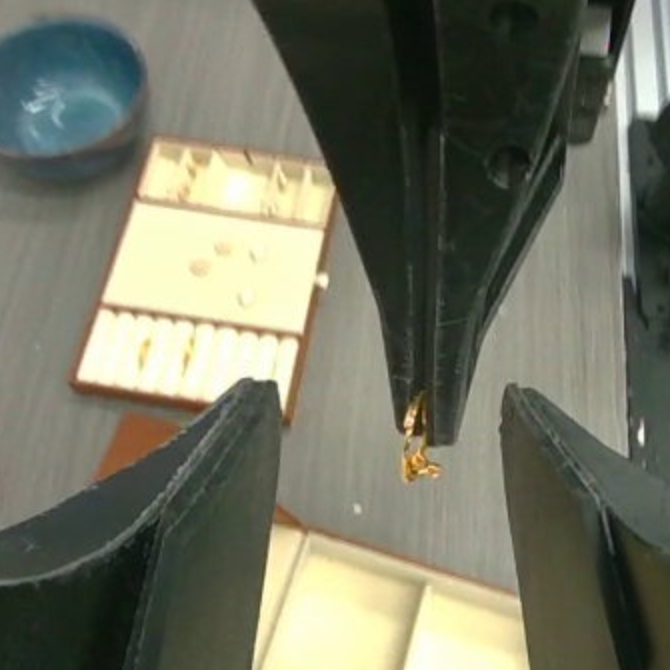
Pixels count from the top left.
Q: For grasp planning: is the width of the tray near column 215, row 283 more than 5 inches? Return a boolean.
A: True
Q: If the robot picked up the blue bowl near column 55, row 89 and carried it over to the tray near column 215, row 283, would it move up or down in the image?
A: Down
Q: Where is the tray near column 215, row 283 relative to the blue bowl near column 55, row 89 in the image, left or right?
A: Right
